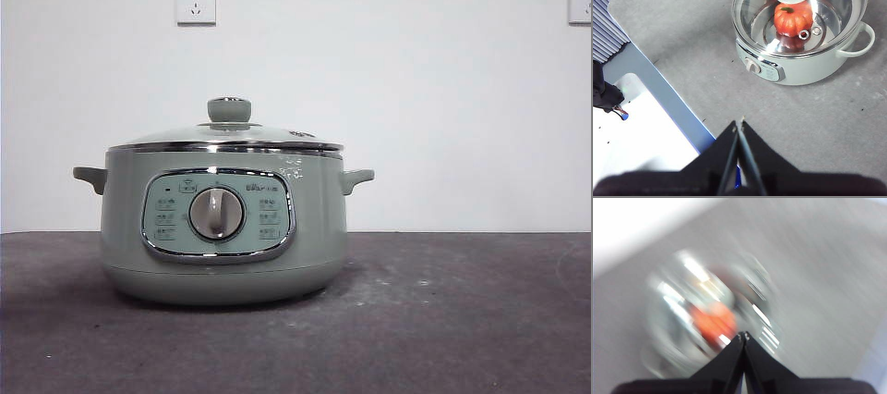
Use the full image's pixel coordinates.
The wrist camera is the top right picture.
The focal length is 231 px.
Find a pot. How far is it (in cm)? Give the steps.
Pixel: (802, 69)
Endpoints: (735, 29), (865, 11)
Size in the image = √((865 − 735)² + (29 − 11)²) = 131 px
Real size ≈ 22.4 cm
Distance from the camera = focal length × real size / size in the image = 231 × 22.4 / 131 = 39.5 cm
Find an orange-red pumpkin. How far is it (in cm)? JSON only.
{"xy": [793, 17], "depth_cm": 45.9}
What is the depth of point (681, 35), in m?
0.633
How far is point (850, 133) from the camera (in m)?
0.448
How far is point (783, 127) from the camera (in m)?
0.480
